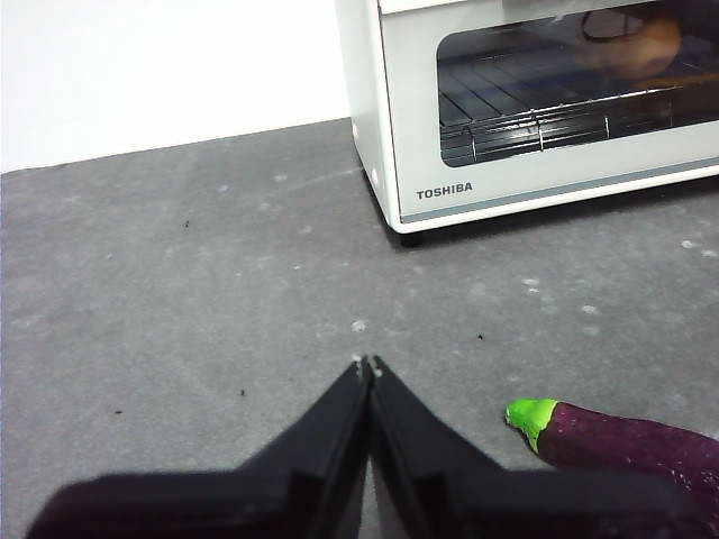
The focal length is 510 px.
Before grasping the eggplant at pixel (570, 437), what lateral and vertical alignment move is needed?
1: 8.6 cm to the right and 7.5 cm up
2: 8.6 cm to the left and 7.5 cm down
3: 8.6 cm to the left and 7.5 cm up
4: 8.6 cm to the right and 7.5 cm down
4: 8.6 cm to the right and 7.5 cm down
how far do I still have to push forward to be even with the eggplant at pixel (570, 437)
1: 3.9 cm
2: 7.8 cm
2: 7.8 cm
